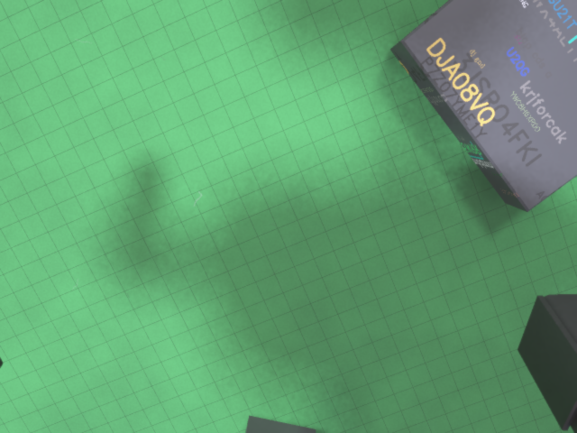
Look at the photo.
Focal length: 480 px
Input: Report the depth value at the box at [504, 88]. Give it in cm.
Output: 16.4
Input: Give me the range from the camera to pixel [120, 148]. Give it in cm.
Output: 19.1
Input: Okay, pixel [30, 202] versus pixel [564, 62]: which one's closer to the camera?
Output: pixel [564, 62]
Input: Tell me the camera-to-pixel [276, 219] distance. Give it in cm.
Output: 19.6
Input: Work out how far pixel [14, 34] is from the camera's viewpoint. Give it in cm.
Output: 18.3
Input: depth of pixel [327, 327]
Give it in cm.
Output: 20.5
